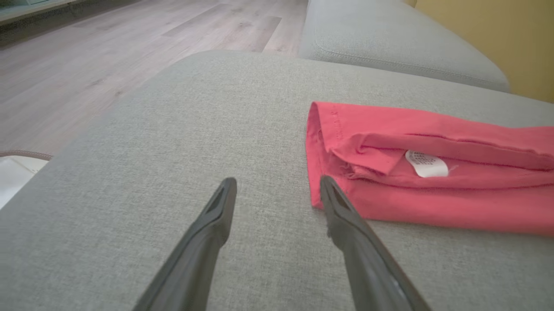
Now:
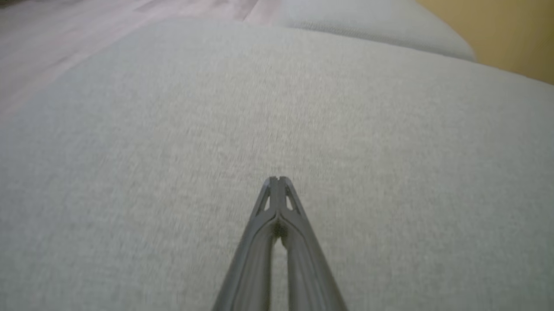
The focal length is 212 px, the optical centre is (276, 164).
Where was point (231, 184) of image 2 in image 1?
[280, 257]
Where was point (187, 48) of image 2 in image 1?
[225, 91]
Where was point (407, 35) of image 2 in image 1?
[437, 63]
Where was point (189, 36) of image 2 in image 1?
[225, 76]
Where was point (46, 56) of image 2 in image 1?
[81, 78]
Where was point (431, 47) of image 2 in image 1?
[464, 75]
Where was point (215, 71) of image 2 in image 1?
[255, 118]
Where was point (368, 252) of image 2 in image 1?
out of view
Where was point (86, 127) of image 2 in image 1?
[131, 183]
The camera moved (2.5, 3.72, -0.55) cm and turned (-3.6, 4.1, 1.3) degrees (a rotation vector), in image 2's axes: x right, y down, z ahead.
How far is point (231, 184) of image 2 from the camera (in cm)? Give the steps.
In image 1: (280, 257)
Lens distortion: small
With the camera's turn undone = (280, 257) rotated by (3.6, -4.1, -1.3) degrees = (267, 242)
Disparity in y = 242 - 184 = 58 px
Pixels from centre = 242 - 164 = 78 px
Depth = (focal length · move down - pixels from centre · move ahead) / disparity = (212 · 3.72 - 78 · (-0.55)) / 58 = (788.64 - (-42.9)) / 58 = 831.54 / 58 = 14.3 cm
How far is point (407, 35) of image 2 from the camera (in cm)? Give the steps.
In image 1: (437, 63)
Lens distortion: too large to triangulate
Estimated depth ≈ 52.3 cm
